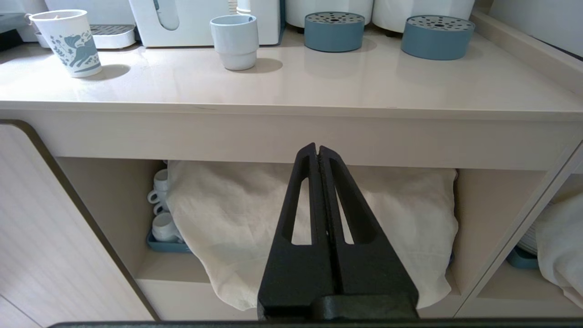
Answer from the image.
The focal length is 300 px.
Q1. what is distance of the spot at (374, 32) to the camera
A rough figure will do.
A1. 27 in

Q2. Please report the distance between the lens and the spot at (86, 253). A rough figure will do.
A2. 26 in

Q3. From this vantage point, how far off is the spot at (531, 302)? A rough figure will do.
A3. 27 in

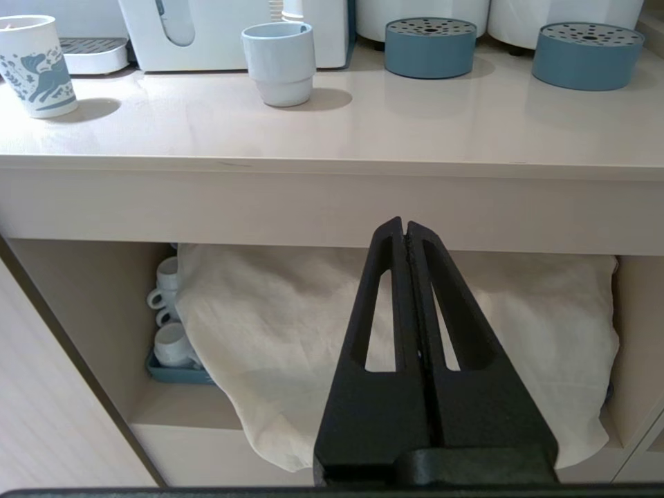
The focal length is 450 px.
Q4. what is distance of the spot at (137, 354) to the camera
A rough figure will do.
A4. 31 in

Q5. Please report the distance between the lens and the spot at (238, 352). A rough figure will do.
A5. 29 in

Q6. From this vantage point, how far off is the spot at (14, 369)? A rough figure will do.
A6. 26 in

